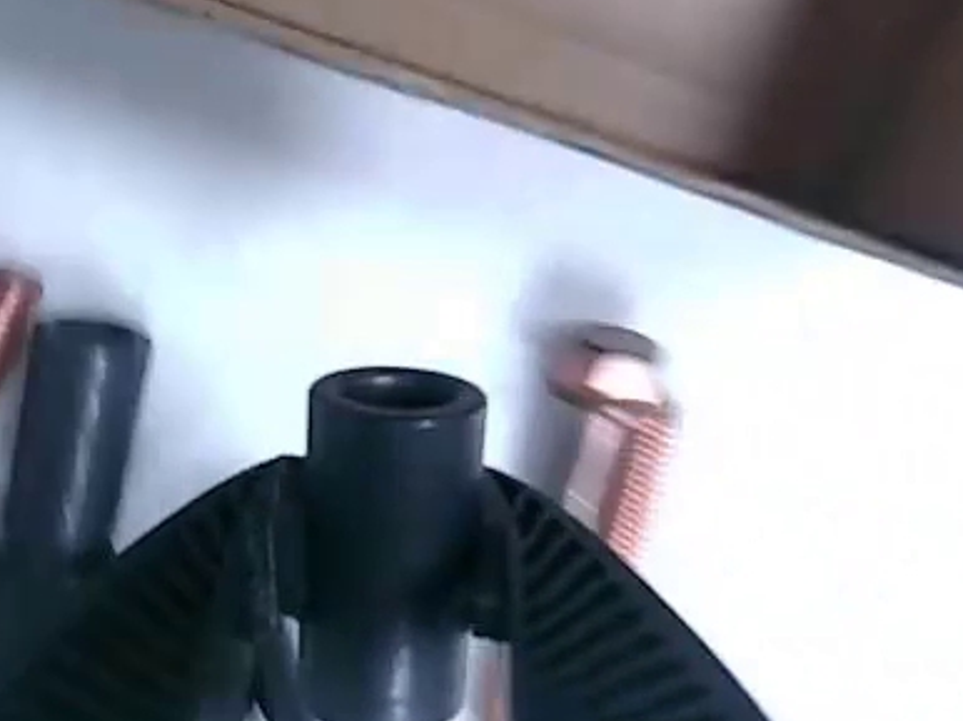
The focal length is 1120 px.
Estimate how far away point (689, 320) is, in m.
0.173
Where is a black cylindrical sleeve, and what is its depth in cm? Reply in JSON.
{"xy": [395, 430], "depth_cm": 12.0}
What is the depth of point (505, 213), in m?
0.169
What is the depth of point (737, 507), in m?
0.182
